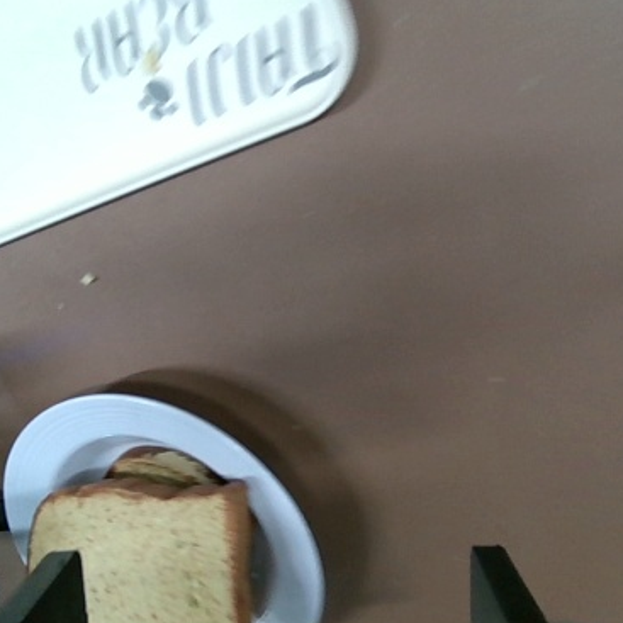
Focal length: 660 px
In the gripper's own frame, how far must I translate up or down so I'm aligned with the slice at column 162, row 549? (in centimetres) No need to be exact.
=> Move 9 cm down.
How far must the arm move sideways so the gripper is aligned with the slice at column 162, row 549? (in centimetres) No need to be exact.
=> 8 cm left.
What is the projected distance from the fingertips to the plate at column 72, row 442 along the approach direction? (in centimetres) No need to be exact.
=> 23 cm in the pointing direction.
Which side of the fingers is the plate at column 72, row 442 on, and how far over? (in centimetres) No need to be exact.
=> Best guess: 14 cm left.
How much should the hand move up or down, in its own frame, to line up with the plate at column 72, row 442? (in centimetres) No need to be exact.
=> Move 4 cm down.
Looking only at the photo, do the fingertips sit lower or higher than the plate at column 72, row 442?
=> The fingertips are lower in the photo.
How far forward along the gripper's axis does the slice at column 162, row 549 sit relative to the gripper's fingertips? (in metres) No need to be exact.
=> That'd be 0.20 m.
